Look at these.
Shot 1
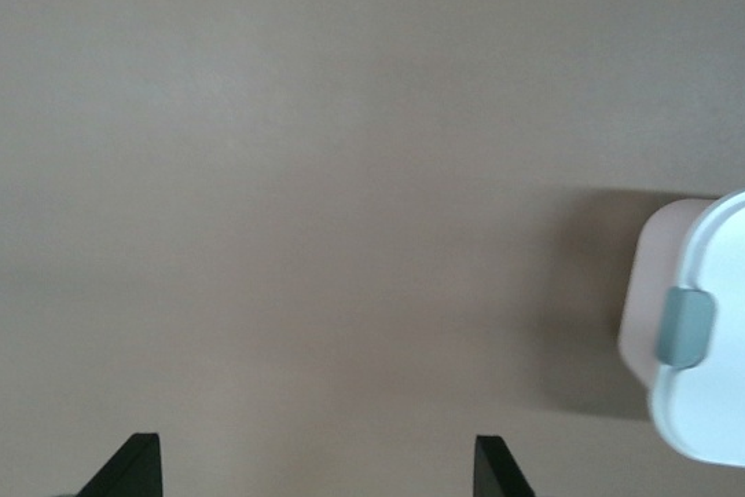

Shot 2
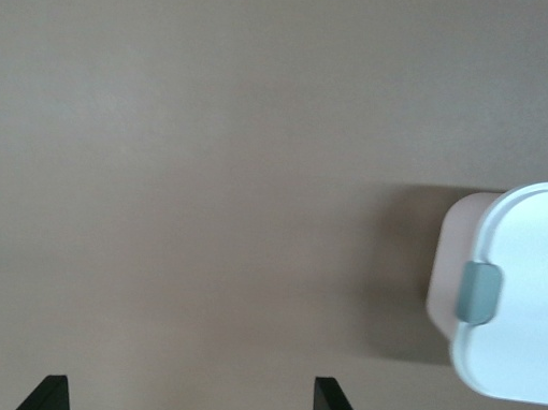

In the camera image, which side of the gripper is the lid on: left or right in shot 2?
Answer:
Right.
